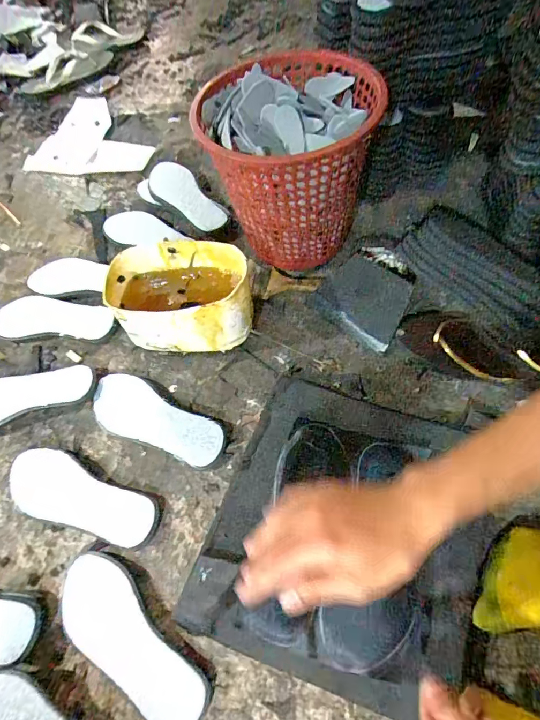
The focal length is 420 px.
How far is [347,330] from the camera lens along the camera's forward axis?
646 mm

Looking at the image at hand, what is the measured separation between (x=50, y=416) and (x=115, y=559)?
24.2 centimetres

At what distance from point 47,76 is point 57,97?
0.080m

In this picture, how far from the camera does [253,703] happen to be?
454 millimetres

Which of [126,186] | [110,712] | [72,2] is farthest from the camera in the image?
[72,2]

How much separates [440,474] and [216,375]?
1.264ft

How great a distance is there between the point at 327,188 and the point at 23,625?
0.661 metres

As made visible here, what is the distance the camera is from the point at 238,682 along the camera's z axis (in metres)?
0.465

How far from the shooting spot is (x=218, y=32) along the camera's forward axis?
3.883 feet

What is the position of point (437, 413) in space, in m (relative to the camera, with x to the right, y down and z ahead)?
(0.235, 0.076, 0.583)

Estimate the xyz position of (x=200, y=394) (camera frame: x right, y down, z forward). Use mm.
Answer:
(-106, 52, 635)

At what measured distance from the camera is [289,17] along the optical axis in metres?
1.222

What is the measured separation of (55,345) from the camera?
68.9cm

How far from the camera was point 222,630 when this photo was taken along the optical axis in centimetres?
45.4

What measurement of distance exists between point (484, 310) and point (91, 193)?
0.824m

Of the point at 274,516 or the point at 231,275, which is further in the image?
the point at 231,275

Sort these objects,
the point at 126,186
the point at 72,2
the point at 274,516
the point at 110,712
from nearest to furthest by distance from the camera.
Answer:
the point at 274,516, the point at 110,712, the point at 126,186, the point at 72,2

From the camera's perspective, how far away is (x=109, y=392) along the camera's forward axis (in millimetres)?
627

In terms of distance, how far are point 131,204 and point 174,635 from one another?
2.489 ft

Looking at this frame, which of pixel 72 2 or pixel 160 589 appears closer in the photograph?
pixel 160 589

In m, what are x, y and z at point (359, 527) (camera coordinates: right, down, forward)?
(0.068, 0.129, 0.318)

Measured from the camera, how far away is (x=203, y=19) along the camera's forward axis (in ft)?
3.973

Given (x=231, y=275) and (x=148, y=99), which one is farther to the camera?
(x=148, y=99)
